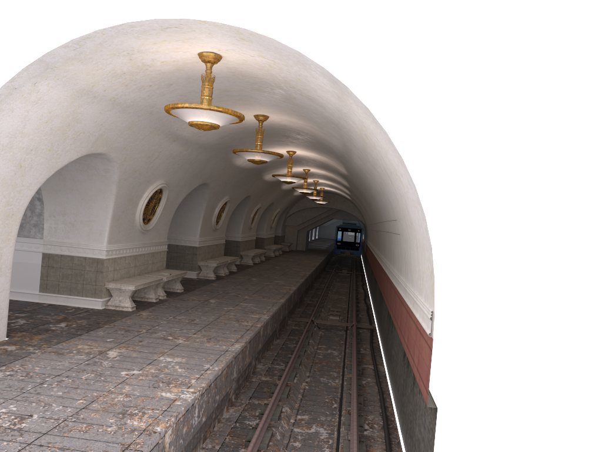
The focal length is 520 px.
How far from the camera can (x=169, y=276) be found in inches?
469

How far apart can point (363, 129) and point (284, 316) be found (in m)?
7.74

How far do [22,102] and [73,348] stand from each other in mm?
3322

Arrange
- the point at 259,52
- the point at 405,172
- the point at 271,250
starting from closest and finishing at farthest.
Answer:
the point at 405,172
the point at 259,52
the point at 271,250

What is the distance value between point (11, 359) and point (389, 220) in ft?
22.7

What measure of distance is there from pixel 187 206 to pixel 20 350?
9273 millimetres

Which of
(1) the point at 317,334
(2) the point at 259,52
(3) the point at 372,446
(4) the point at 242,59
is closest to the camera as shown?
(2) the point at 259,52

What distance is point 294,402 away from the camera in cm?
902

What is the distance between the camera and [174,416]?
5.12m

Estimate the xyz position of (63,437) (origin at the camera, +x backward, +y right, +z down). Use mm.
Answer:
(-4460, -2029, 1808)

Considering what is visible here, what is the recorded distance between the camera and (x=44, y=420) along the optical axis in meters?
4.77

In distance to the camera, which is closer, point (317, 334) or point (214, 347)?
point (214, 347)

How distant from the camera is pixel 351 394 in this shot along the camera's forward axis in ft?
30.0

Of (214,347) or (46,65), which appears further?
(214,347)

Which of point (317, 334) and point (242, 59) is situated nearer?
point (242, 59)

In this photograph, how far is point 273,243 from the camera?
30.9 meters

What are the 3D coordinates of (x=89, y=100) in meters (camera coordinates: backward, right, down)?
(-7.03, -2.85, -1.68)

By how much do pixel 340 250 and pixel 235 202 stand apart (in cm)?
2275

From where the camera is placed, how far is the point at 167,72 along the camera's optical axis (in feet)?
23.4

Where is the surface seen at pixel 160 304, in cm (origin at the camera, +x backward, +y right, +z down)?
(-1109, -298, 167)

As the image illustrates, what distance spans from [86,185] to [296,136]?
4.81m

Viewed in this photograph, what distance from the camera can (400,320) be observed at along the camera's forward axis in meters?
8.53

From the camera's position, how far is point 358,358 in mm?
11721
